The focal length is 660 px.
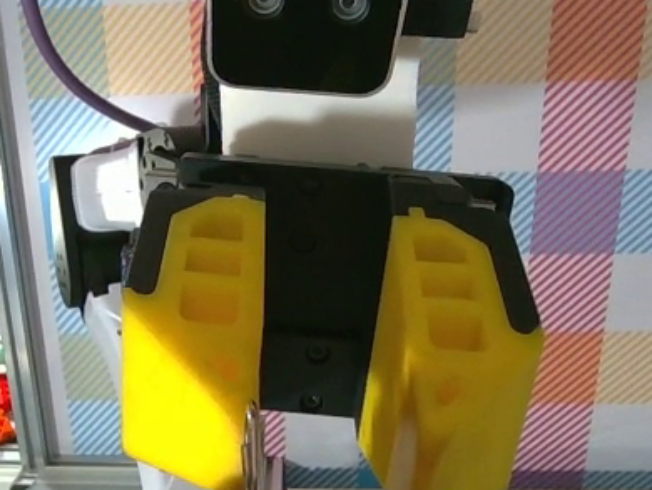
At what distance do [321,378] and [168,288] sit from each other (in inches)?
2.67

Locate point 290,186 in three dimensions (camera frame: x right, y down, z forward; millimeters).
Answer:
(-9, -15, 167)

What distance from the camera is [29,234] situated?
0.696 metres

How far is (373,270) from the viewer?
0.170 m

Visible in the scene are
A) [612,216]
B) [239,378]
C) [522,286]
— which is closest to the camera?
[239,378]

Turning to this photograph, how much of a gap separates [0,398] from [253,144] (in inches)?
31.51

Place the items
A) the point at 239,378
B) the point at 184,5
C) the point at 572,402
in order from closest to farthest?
the point at 239,378
the point at 184,5
the point at 572,402

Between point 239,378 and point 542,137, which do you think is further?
point 542,137

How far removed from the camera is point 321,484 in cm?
77.8

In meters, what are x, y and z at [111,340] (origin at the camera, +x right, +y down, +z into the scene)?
(-0.163, 0.072, 0.481)

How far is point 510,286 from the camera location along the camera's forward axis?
0.137 meters

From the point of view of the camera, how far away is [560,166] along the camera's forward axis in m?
0.701

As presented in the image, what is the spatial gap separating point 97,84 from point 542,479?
674 millimetres

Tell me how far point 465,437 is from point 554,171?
639mm

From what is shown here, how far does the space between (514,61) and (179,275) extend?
61.5cm

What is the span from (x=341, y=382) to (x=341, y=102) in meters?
0.094

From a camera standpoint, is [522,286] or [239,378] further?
[522,286]

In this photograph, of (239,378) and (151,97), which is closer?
(239,378)

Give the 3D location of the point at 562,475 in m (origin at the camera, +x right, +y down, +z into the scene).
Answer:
(0.276, 0.272, 0.790)

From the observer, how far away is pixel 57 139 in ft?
2.214

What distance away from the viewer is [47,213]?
0.691 m

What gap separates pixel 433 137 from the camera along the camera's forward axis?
688 mm

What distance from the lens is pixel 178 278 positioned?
0.404ft
